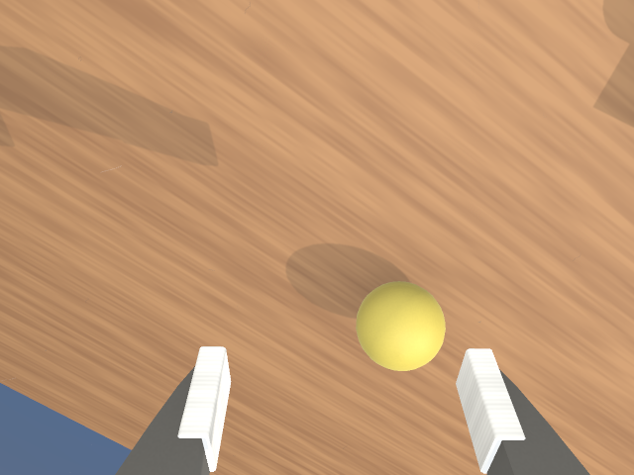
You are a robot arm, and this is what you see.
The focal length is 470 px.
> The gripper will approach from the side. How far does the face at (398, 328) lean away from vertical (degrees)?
54
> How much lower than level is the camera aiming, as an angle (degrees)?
61
